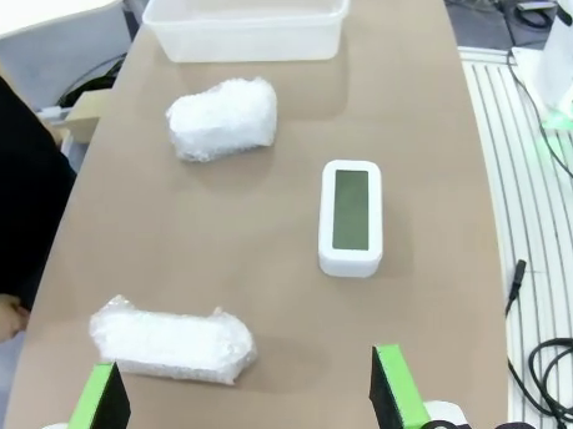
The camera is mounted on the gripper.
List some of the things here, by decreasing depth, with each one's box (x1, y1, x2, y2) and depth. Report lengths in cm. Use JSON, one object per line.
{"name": "cardboard box", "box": [59, 90, 111, 143], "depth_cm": 171.7}
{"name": "bubble wrapped package", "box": [166, 77, 277, 162], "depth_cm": 58.1}
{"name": "white digital device", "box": [318, 160, 383, 277], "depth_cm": 49.8}
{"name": "bubble wrapped package", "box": [90, 296, 257, 385], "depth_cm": 42.3}

